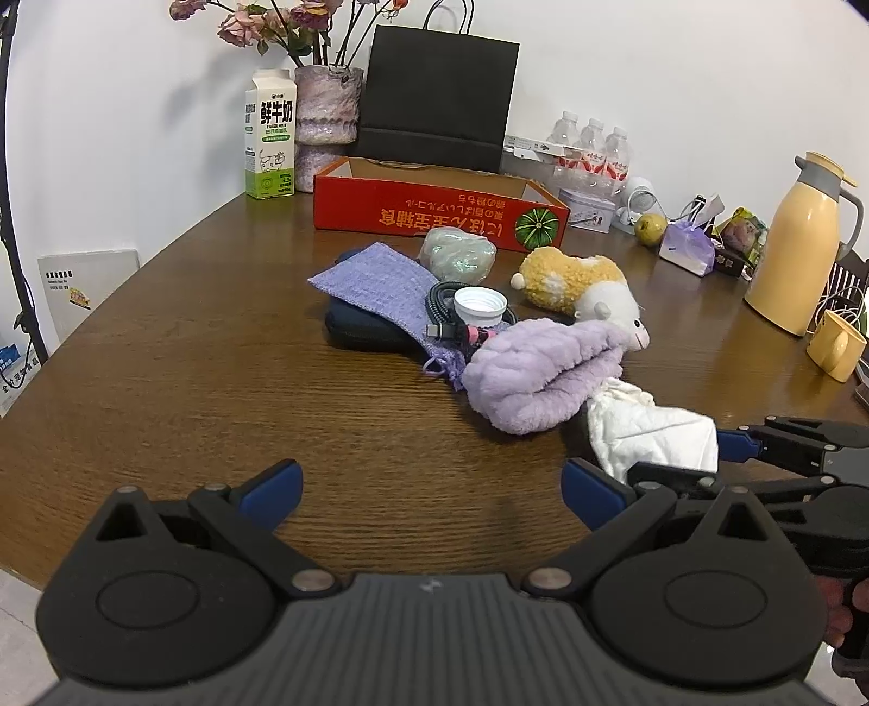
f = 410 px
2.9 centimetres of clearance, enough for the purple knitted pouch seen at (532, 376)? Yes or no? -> No.
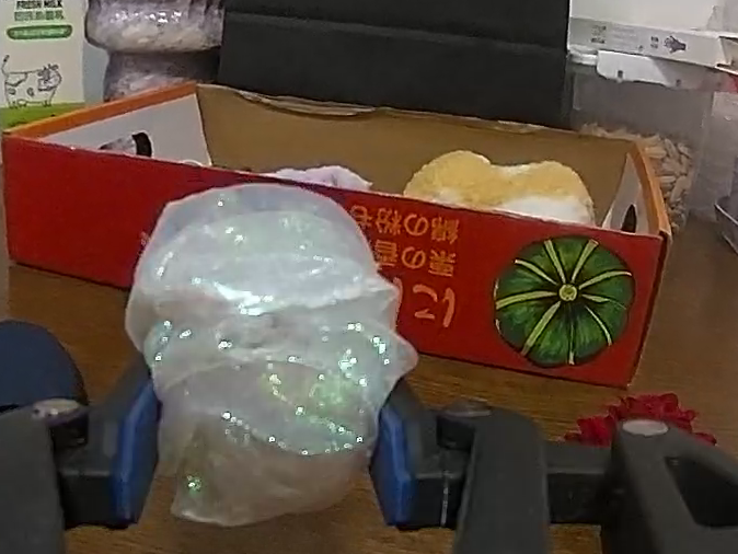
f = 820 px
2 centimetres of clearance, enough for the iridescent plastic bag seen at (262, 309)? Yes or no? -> No.
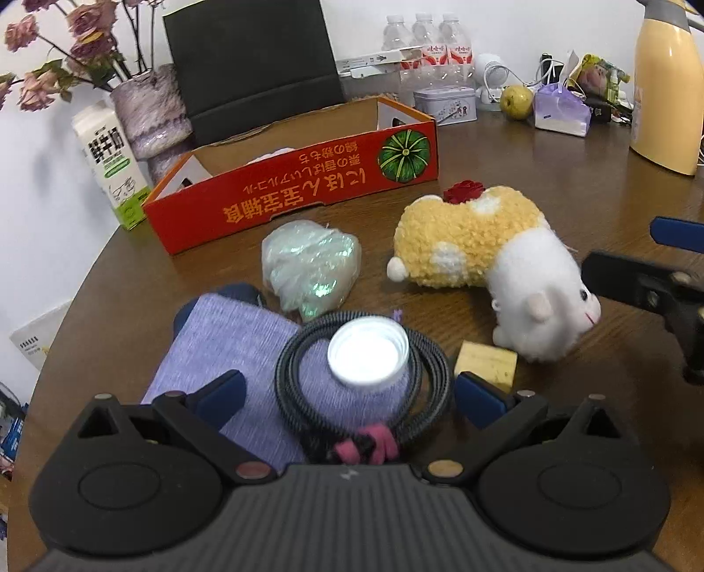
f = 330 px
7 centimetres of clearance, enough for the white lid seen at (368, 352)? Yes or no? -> Yes.
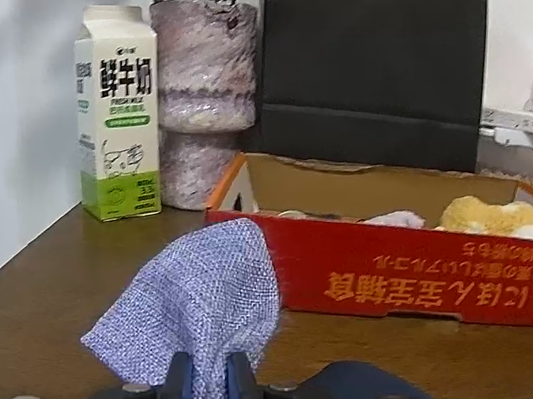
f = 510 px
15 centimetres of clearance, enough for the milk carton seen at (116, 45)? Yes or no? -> Yes.
